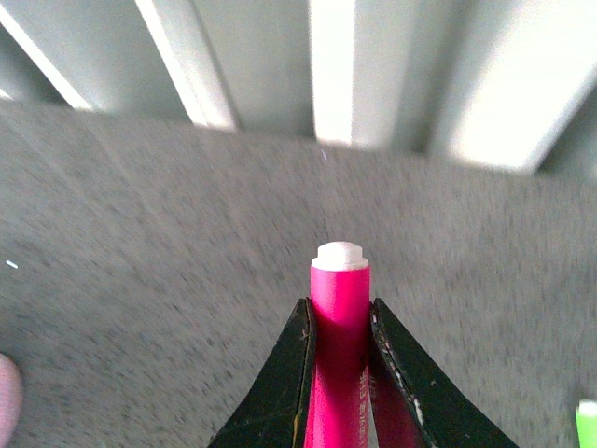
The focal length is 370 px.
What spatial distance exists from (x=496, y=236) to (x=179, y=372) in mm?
233

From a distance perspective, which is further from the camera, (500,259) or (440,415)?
(500,259)

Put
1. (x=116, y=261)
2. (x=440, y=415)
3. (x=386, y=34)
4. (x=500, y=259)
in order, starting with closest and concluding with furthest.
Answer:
(x=440, y=415)
(x=386, y=34)
(x=500, y=259)
(x=116, y=261)

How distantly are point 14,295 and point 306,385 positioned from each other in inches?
11.60

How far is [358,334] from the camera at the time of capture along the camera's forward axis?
8.8 centimetres

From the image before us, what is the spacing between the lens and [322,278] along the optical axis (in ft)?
0.301

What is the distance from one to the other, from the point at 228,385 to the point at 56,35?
0.303 metres

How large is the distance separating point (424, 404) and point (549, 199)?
0.888 feet

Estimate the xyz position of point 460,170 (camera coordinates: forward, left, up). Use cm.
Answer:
(29.4, -12.8, 4.6)

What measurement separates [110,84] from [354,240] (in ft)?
0.894

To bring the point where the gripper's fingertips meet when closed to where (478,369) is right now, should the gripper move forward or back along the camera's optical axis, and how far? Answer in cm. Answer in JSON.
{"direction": "forward", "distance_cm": 11.8}

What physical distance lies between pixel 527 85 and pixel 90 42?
1.102 feet

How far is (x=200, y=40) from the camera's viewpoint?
27.0 cm

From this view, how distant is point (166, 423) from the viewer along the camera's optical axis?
21.8 centimetres

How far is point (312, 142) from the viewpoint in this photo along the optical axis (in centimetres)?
32.6

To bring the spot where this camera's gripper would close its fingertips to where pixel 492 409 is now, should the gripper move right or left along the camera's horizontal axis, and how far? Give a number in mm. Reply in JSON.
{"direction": "right", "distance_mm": 101}

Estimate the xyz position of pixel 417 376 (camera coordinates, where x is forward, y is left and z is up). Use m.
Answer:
(0.069, -0.022, -0.028)

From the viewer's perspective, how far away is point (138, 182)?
319mm

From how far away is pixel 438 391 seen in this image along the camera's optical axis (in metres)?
0.066

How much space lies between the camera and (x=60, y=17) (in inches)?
11.33

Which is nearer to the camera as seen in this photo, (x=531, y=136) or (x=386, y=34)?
(x=386, y=34)

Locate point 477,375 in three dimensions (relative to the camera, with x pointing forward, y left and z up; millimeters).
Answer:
(216, -105, -86)

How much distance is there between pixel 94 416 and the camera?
0.224 m

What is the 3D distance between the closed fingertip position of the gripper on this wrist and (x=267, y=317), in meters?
0.153

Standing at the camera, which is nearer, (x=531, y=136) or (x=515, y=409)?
(x=515, y=409)

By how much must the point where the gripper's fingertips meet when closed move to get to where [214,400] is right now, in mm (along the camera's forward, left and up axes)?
(122, 59, -81)

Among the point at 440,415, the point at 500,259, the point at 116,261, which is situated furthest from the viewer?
the point at 116,261
